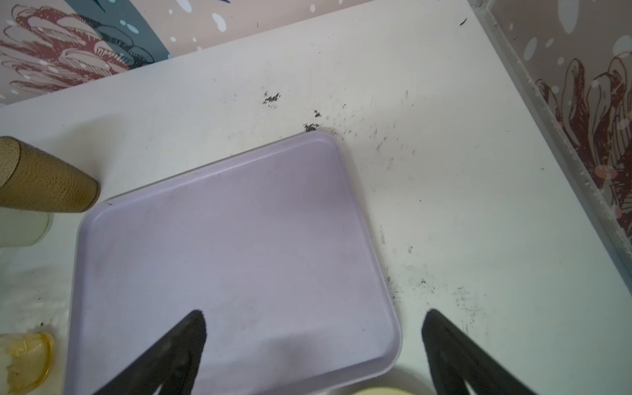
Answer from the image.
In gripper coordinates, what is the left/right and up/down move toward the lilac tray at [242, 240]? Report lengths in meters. 0.09 meters to the left, then 0.09 meters down
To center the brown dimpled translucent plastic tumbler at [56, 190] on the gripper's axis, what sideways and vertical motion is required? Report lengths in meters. 0.33 meters to the left, then 0.04 meters down
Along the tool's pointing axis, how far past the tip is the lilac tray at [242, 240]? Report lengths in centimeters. 17 centimeters
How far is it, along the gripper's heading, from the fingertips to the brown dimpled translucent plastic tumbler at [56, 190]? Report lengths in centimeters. 20 centimeters
